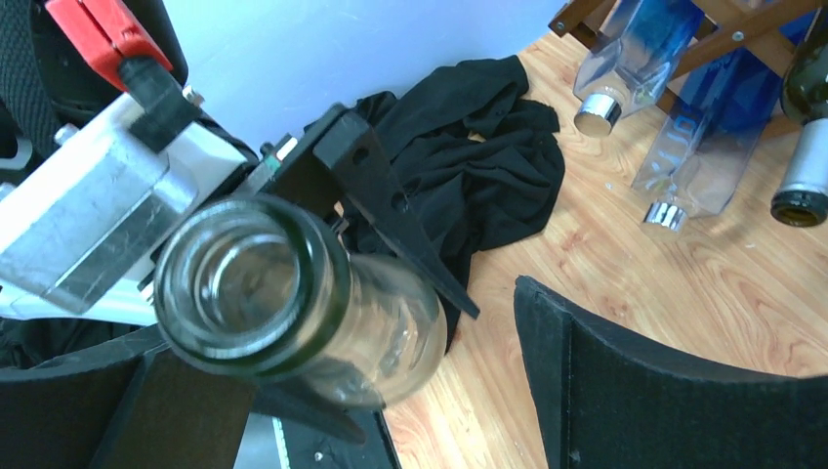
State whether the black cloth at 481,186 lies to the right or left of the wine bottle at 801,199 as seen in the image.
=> left
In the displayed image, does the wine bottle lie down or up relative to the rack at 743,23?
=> down
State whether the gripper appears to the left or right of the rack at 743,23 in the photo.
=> left
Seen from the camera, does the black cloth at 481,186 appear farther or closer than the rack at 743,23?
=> farther
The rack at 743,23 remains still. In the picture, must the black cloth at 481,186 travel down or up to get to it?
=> up
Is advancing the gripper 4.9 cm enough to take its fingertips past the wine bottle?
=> no
